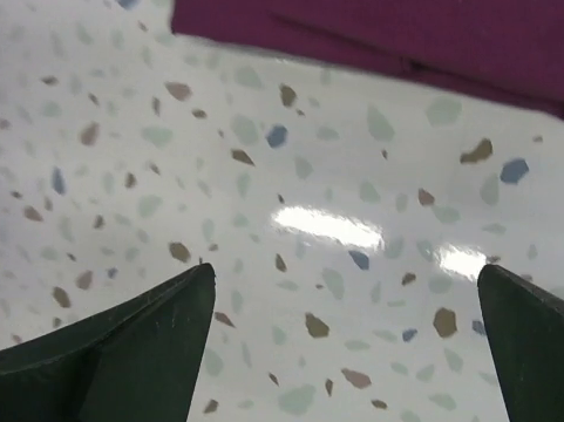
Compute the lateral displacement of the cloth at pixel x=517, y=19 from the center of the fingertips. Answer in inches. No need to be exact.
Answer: Lining my fingers up with the cloth at pixel x=517, y=19 takes a sideways move of 3 inches to the right.
